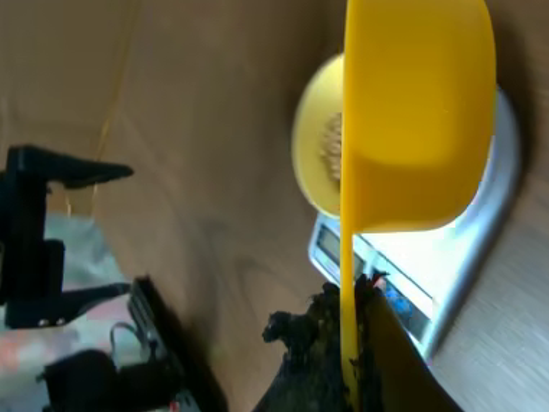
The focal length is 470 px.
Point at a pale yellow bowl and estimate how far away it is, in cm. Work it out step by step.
Position in the image: (322, 98)
Edge pixels: (314, 206), (318, 69)
Apparent size = √((318 - 314)² + (206 - 69)²) = 137 px
True size ≈ 10.3 cm
Distance = focal length × true size / apparent size = 470 × 10.3 / 137 = 35.3 cm
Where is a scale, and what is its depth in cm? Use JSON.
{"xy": [428, 260], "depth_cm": 34.2}
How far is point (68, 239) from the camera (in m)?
1.04
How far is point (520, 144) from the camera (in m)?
0.32
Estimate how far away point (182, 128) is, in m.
0.72
